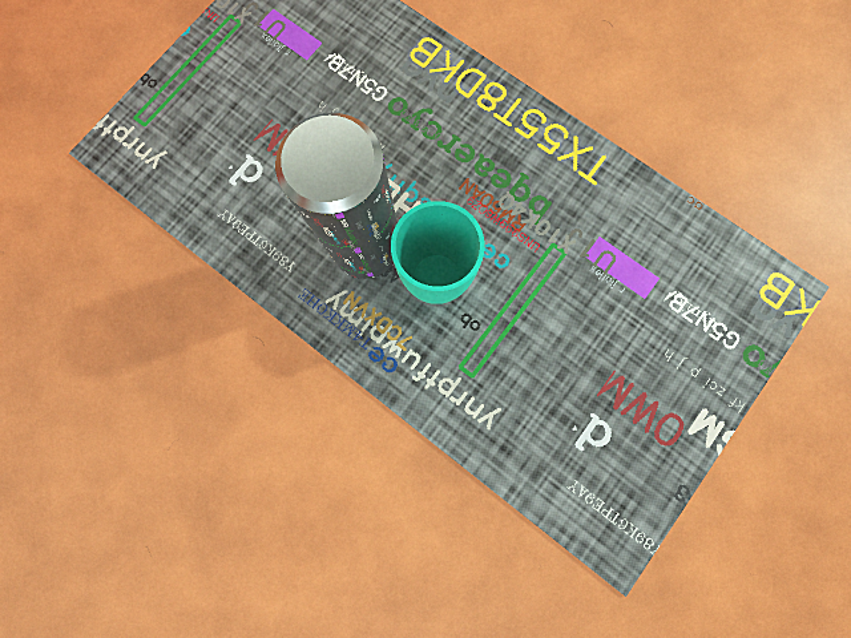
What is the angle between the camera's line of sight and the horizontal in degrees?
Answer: 81
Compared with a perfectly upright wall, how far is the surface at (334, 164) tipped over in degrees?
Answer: 90
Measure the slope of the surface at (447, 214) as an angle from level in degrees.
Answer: 89
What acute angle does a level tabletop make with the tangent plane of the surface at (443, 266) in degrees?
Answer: 1
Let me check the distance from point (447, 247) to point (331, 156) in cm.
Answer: 13.0
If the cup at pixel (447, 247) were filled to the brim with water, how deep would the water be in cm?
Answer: 7.4
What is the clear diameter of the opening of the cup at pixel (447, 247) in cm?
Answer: 4.9
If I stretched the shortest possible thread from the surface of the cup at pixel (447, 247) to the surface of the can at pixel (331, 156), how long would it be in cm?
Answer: 0.5
